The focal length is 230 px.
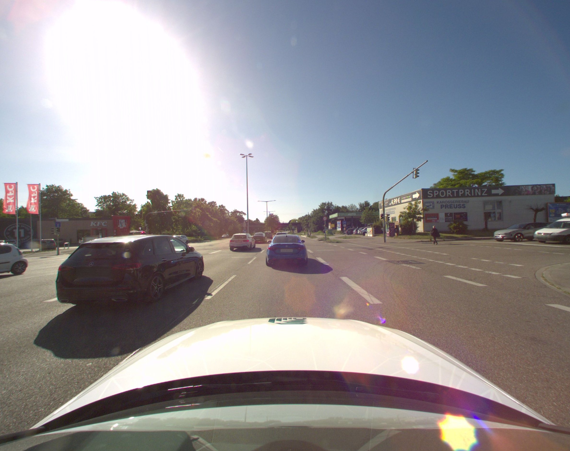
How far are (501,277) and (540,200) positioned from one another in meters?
38.6

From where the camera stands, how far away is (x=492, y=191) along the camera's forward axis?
32.4 metres

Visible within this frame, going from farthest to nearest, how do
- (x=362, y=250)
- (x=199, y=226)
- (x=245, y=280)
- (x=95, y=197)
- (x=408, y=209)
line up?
(x=95, y=197)
(x=199, y=226)
(x=408, y=209)
(x=362, y=250)
(x=245, y=280)

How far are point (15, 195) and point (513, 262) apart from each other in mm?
48635

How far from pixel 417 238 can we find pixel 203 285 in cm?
2862

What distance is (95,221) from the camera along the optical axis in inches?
1994

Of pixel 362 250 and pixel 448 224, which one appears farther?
pixel 448 224

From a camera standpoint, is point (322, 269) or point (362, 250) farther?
point (362, 250)

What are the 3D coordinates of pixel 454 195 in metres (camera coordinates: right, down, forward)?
(23.27, -4.09, 32.24)

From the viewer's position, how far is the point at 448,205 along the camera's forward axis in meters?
32.5

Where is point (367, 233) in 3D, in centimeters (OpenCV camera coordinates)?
(1399, 139, 3964)

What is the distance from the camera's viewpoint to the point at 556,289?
566cm

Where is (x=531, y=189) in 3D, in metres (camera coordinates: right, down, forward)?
(33.92, -4.84, 32.40)

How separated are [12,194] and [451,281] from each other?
152 ft

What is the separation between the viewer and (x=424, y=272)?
319 inches

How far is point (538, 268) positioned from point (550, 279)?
96.4 inches

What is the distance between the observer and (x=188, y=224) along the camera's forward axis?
61550 millimetres

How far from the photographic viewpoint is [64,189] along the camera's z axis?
218 ft

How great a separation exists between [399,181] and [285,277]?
1964 cm

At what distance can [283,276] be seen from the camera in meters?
8.07

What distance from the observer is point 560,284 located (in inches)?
240

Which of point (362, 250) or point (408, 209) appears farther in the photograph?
point (408, 209)

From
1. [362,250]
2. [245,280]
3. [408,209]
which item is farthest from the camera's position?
[408,209]
